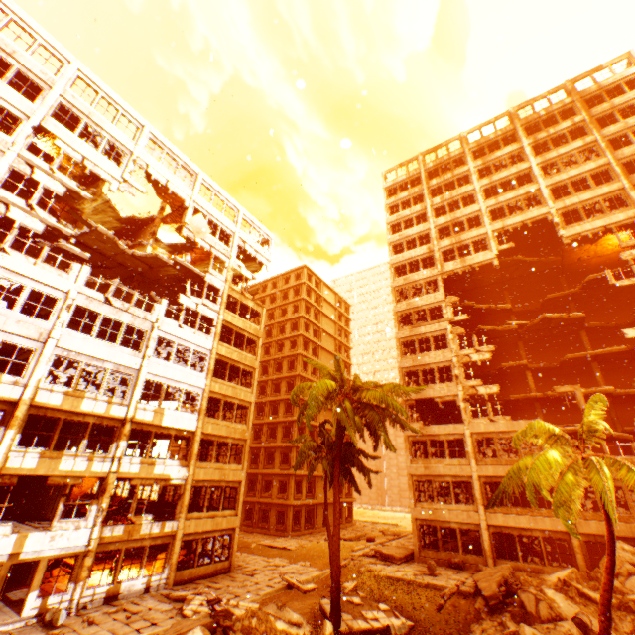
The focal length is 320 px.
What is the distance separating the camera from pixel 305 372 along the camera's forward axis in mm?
44688

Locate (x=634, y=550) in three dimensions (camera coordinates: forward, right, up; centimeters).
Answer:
(1688, 1685, -1237)

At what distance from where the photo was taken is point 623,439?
22516 mm

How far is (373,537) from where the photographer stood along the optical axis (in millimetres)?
31641

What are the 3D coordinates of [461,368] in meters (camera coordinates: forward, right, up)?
(27.03, 12.29, -4.35)

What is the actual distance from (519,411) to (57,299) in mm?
40038

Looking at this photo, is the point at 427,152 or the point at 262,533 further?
the point at 427,152

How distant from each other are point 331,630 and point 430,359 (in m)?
22.1

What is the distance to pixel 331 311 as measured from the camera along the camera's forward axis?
5603cm

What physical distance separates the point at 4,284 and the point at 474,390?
32.2 m

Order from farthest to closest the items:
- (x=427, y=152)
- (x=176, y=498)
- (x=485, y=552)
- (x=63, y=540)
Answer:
(x=176, y=498) > (x=427, y=152) > (x=485, y=552) > (x=63, y=540)

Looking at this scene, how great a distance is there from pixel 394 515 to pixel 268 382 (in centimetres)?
3143

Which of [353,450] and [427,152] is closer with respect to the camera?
[353,450]

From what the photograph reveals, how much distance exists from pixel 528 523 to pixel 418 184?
119 feet

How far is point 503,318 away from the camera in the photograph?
1342 inches

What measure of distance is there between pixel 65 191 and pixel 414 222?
103ft

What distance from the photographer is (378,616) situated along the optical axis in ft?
47.5

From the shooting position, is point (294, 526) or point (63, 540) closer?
point (63, 540)

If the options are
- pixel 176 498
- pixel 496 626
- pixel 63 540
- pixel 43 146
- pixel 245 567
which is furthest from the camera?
pixel 176 498

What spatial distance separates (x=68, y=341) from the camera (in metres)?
17.1

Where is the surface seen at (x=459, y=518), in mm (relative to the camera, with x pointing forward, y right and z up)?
(22875, 10258, -14476)

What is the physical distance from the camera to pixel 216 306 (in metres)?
26.6

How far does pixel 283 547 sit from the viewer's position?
29.4m
